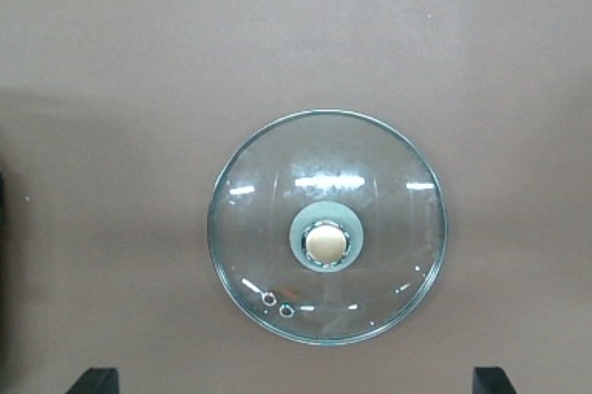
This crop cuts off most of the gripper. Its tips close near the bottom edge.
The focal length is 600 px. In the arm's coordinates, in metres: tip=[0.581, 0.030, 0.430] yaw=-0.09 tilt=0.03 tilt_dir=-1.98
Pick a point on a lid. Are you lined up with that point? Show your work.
Lid: at (328, 224)
Where the gripper would land: (330, 166)
Error right in the picture ≈ -0.002 m
Error up in the picture ≈ -0.047 m
Picture right, in the arm's axes = (cos(yaw), sin(yaw)) = (cos(-0.09), sin(-0.09)) = (0.996, -0.090)
Picture up, in the arm's axes = (-sin(yaw), cos(yaw)) = (0.090, 0.996)
Move = error right × picture right + error up × picture up = -0.002 × (0.996, -0.090) + (-0.047) × (0.090, 0.996) = (-0.006, -0.047) m
New position = tip + move = (0.581, 0.030) + (-0.006, -0.047) = (0.575, -0.017) m
Length of the move = √((-0.006)² + (-0.047)²) = 0.047 m
Lined up (within 0.02 m)? 0.047 ≥ 0.02, so no
